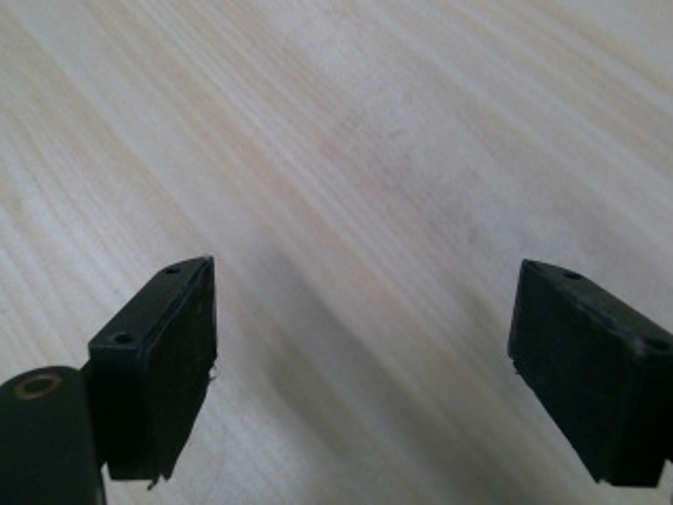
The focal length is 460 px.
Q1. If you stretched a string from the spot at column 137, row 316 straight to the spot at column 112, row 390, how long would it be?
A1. It comes to 1.2 cm.

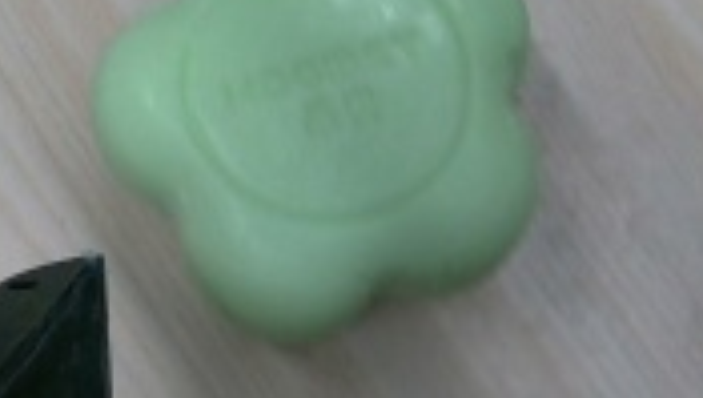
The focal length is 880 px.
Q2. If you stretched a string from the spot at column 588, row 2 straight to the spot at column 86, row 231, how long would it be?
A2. It comes to 9.8 cm.

